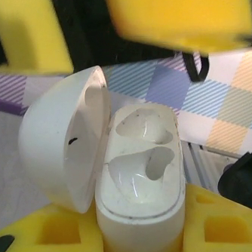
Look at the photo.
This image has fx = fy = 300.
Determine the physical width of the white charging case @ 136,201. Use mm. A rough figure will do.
43
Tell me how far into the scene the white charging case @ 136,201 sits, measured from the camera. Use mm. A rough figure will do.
61
